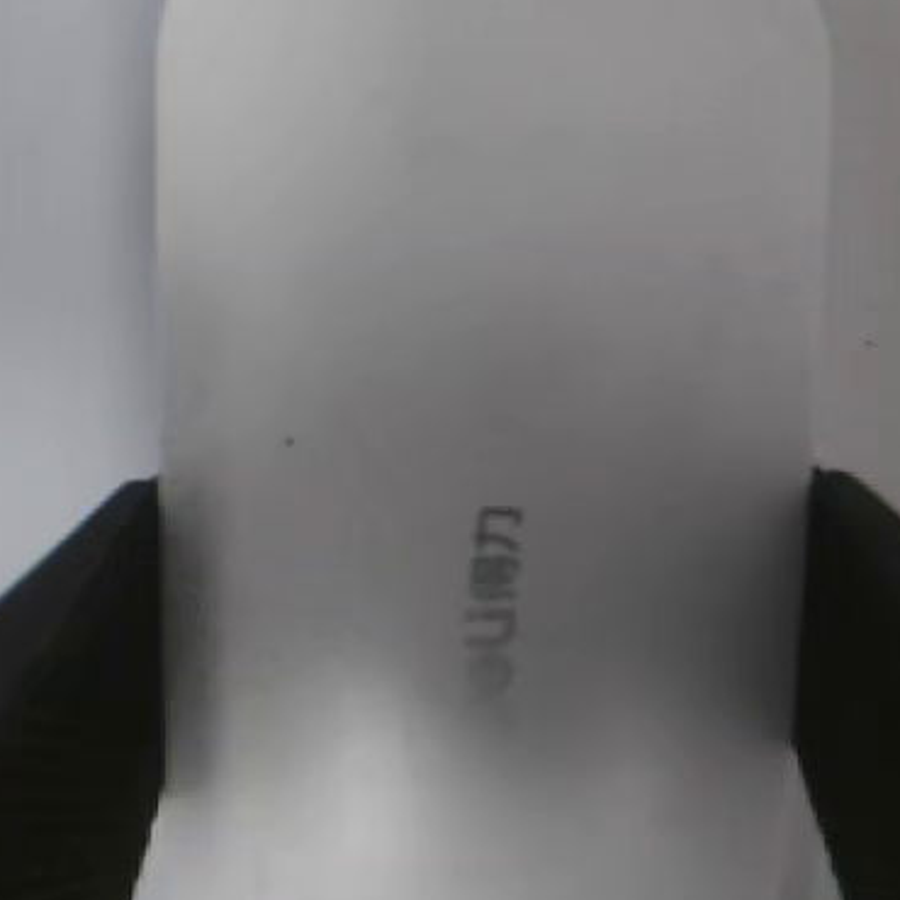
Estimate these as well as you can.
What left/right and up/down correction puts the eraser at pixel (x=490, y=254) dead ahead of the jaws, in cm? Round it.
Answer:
Right 0 cm; up 3 cm.
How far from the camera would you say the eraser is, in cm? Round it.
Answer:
10 cm.
